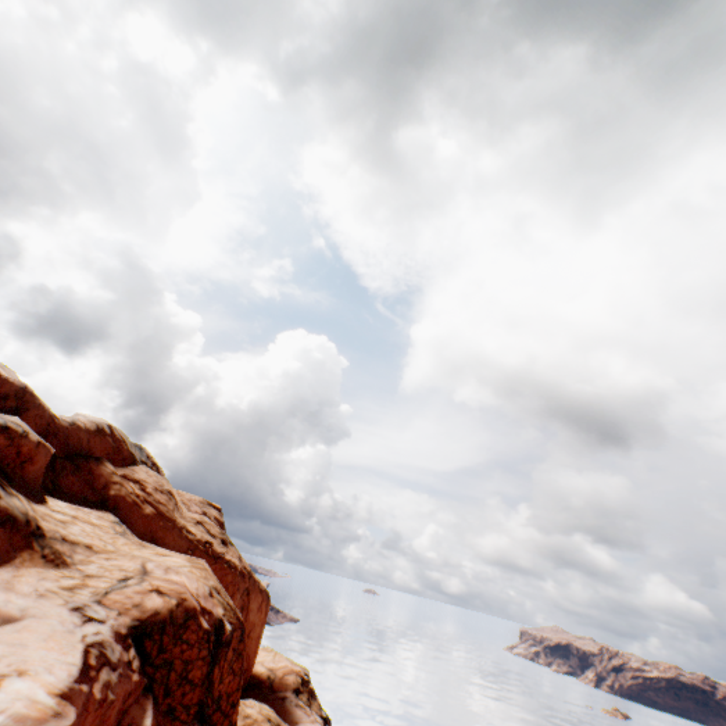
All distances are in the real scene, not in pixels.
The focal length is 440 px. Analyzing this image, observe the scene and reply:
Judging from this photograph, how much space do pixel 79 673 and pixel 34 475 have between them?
1371 centimetres

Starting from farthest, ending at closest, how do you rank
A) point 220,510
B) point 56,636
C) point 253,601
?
point 220,510, point 253,601, point 56,636

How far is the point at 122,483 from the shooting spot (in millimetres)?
28412

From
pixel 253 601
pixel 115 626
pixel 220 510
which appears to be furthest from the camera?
pixel 220 510

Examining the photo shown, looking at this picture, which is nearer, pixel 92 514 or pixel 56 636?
pixel 56 636

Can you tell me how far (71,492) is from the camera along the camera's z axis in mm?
24803

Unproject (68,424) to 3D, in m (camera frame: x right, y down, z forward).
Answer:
(-18.67, 3.94, 27.28)

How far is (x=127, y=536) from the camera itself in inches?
896

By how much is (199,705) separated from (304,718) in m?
25.5

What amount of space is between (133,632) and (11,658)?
414 cm

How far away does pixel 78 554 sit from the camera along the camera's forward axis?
18.0m

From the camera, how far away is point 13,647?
39.3 ft

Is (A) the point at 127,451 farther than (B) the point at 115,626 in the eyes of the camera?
Yes

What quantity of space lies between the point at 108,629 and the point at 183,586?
13.5 ft

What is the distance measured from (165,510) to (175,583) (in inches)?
561

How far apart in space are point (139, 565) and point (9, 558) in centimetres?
496

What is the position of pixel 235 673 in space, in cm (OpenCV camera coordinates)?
(-568, 1373, 1933)

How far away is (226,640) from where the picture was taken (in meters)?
18.6

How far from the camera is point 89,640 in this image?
13375 mm

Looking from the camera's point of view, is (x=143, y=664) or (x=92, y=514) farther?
(x=92, y=514)

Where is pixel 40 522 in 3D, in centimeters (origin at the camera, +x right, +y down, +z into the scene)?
(-1332, 663, 1776)

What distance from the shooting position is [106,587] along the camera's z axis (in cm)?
1652

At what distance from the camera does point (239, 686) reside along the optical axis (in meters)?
19.6
